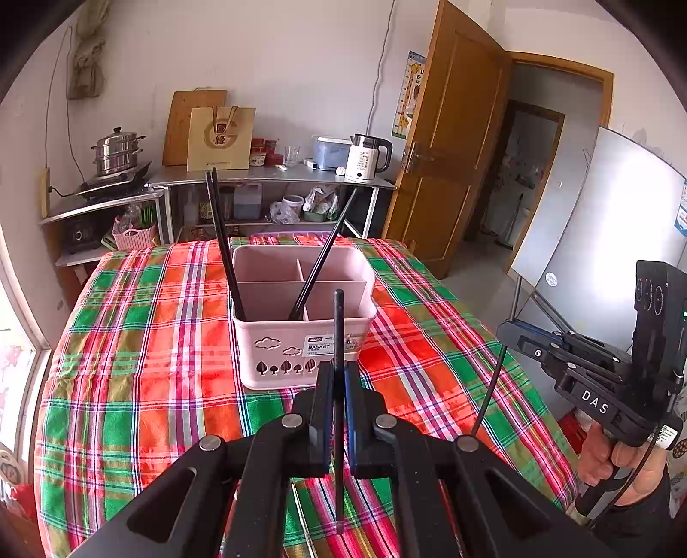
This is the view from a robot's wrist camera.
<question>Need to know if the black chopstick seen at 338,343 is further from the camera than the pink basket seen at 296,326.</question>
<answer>nope</answer>
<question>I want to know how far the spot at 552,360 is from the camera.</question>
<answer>13.0 centimetres</answer>
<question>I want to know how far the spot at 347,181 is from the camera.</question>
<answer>116.8 centimetres</answer>
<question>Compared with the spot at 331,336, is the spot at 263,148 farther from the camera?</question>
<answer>yep</answer>
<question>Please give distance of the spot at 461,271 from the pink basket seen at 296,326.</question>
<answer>241.3 centimetres</answer>
